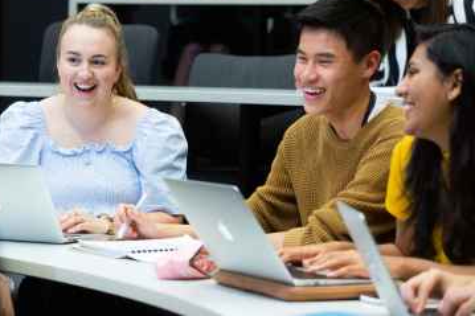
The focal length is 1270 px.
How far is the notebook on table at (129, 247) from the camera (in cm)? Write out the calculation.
Endpoints: (73, 247), (200, 242)
Actual size ≈ 28.0 cm
Size in pixels = √((200 − 73)² + (247 − 242)²) = 127 px
Distance = focal length × actual size / size in pixels = 1270 × 28.0 / 127 = 280.0 cm
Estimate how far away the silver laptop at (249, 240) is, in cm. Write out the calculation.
Endpoints: (166, 180), (369, 281)
Actual size ≈ 40.4 cm
Size in pixels = √((369 − 166)² + (281 − 180)²) = 227 px
Distance = focal length × actual size / size in pixels = 1270 × 40.4 / 227 = 226.0 cm
